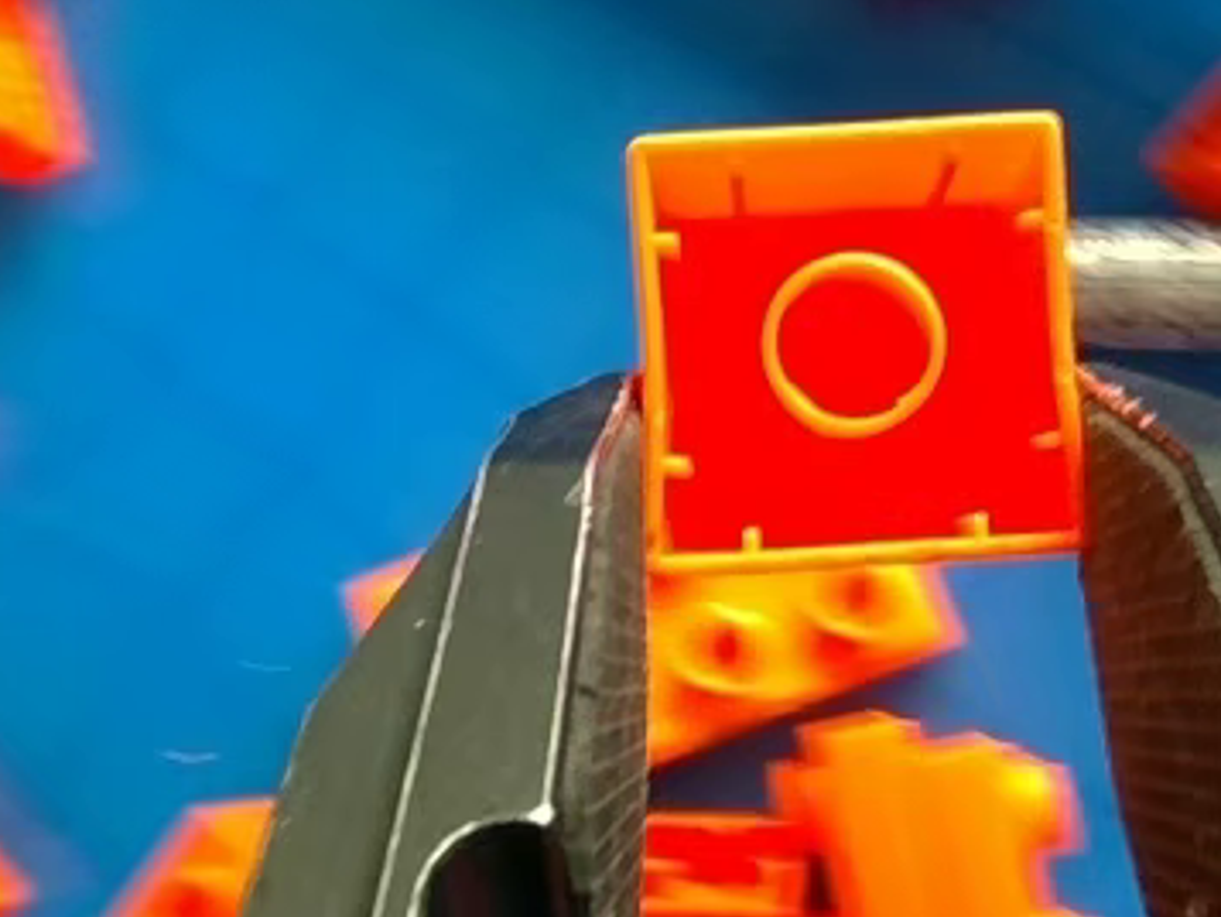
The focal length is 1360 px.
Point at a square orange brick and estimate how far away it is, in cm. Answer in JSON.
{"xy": [856, 340], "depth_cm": 10.0}
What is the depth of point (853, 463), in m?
0.10
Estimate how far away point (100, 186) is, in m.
0.19
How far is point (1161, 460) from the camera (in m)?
0.08
